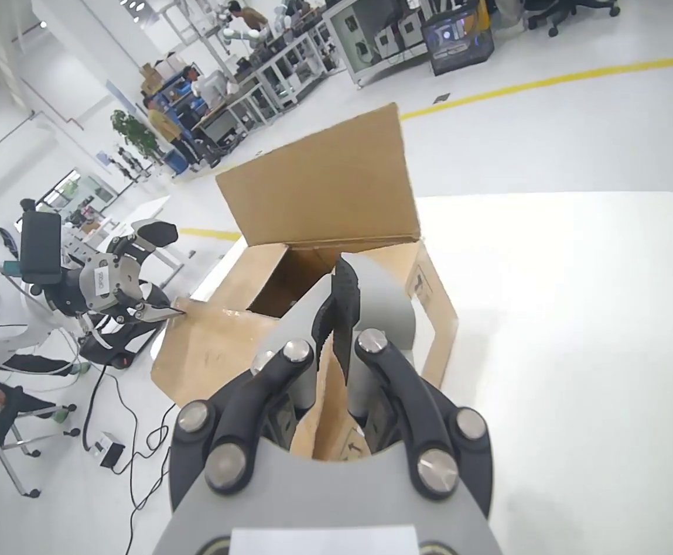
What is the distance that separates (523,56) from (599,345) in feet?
8.926

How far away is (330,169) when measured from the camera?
0.929 ft

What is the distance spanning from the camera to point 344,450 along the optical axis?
0.595ft

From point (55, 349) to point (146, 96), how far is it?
397.3cm

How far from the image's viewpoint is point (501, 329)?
33.0 cm

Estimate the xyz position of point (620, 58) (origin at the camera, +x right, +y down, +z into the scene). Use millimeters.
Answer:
(1672, -1286, 1397)

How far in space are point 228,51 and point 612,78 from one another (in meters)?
5.185

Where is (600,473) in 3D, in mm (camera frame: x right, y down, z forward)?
(223, 167, 211)

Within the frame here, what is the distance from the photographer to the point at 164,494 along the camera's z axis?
1.166 meters

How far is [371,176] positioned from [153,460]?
1735 mm

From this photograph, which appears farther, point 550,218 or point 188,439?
point 550,218

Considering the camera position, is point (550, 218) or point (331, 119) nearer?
point (550, 218)

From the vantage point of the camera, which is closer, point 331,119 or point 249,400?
point 249,400

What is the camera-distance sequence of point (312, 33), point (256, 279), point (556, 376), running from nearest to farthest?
point (556, 376)
point (256, 279)
point (312, 33)

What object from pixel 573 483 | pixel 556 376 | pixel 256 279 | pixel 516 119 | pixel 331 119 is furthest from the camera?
pixel 331 119

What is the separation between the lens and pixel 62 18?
131.96 inches

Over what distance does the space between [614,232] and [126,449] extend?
2.127 metres

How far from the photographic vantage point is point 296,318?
10.1cm

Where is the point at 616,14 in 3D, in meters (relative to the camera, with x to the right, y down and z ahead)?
(2.061, -1.936, 1.684)

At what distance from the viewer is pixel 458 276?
40.6 cm

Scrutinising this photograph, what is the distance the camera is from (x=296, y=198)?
1.100 ft

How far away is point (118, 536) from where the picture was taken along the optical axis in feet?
3.726

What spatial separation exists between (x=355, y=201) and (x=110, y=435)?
2.117 meters
